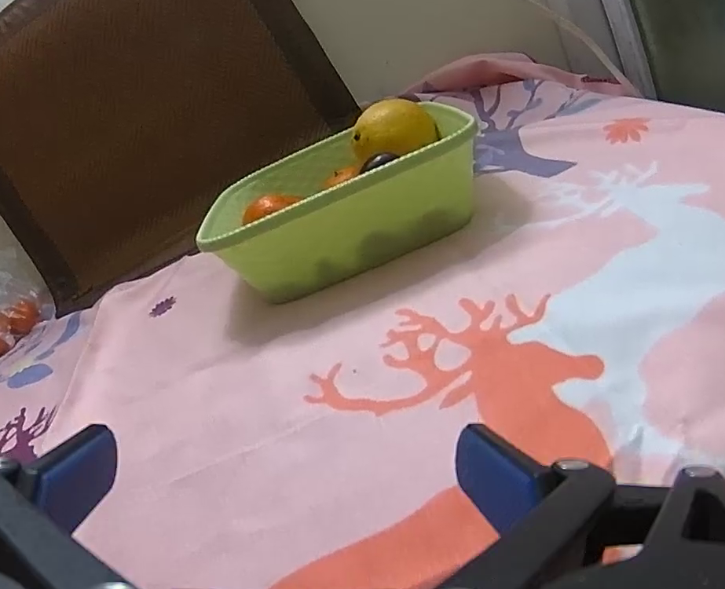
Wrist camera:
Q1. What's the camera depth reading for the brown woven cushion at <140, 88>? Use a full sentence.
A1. Seen from the camera, the brown woven cushion at <140, 88> lies at a depth of 516 mm.

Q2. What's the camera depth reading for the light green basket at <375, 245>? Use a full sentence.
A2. Seen from the camera, the light green basket at <375, 245> lies at a depth of 310 mm.

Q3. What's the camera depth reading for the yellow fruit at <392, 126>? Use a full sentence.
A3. Seen from the camera, the yellow fruit at <392, 126> lies at a depth of 374 mm.

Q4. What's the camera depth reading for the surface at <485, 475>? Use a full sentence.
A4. Seen from the camera, the surface at <485, 475> lies at a depth of 116 mm.

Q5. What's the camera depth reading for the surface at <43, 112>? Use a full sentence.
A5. Seen from the camera, the surface at <43, 112> lies at a depth of 506 mm.

